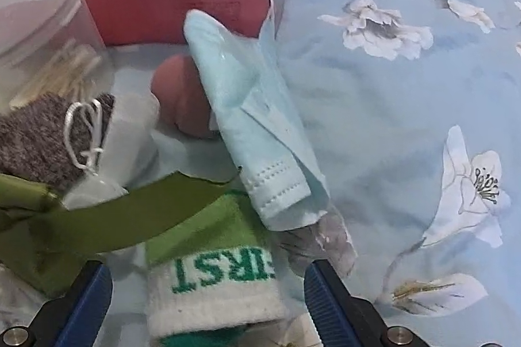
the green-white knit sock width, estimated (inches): 2.0
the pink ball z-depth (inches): 7.0
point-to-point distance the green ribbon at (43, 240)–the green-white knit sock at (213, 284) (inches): 2.8
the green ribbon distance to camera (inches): 5.2
